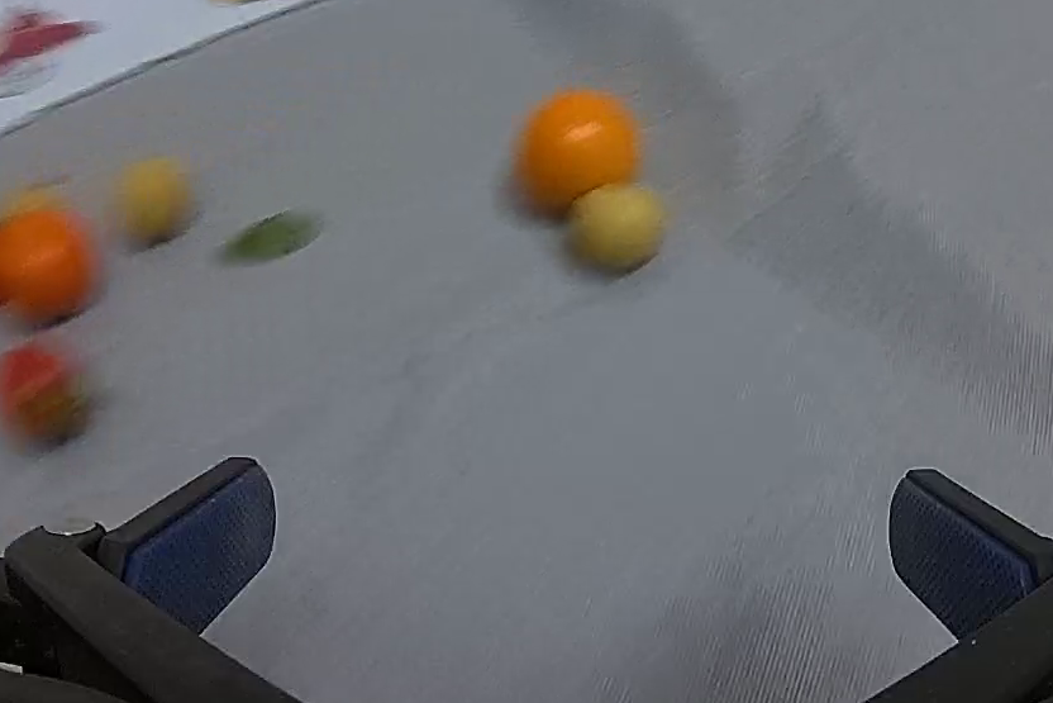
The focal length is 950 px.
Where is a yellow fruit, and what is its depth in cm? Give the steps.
Position in the image: (616, 221)
Opposite edges: (568, 228), (663, 228)
Size in the image = 663 - 568 = 95 px
Actual size ≈ 2.8 cm
Depth = focal length · actual size / size in the image = 950 · 2.8 / 95 = 28.0 cm
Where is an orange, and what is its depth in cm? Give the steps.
Position in the image: (581, 141)
Opposite edges: (516, 173), (633, 118)
Size in the image = √((633 - 516)² + (173 - 118)²) = 129 px
Actual size ≈ 4.0 cm
Depth = focal length · actual size / size in the image = 950 · 4.0 / 129 = 29.5 cm
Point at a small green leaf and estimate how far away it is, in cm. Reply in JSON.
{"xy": [286, 232], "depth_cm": 30.8}
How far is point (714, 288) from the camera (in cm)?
27.1
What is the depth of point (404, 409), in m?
0.257
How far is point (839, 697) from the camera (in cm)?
18.9
